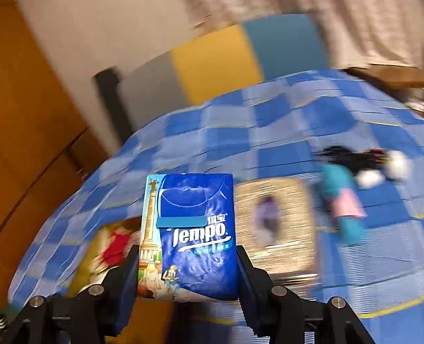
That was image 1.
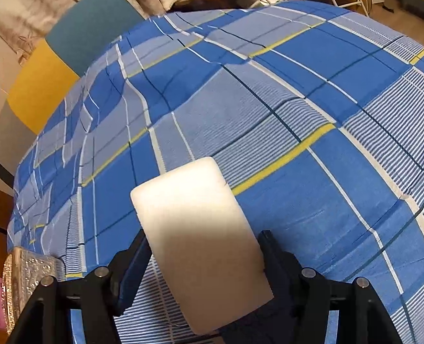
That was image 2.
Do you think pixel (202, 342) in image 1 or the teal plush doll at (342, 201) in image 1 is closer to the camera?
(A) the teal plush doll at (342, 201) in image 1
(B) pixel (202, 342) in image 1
B

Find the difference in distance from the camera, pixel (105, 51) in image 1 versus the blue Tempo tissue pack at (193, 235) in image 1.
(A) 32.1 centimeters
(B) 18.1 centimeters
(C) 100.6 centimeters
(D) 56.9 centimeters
C

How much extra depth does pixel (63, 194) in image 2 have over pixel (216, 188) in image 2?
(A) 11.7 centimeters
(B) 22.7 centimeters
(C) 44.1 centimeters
B

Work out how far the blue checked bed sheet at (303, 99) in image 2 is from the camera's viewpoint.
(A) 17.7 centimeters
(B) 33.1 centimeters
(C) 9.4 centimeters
A

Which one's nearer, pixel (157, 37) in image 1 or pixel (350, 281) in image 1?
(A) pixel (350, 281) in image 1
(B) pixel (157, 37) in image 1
A

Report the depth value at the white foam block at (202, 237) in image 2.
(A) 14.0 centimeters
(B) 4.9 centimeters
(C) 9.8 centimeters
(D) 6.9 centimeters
C

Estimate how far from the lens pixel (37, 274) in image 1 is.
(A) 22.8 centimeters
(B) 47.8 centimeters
B

